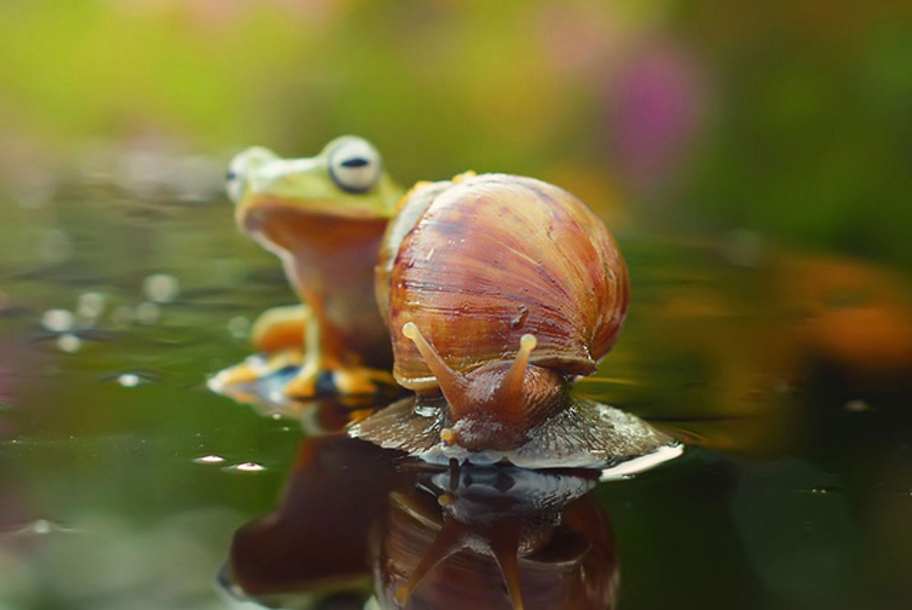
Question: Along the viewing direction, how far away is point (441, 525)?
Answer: 225 mm.

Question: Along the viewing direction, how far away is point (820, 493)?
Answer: 240 mm.

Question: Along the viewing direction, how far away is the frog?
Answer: 302 mm.

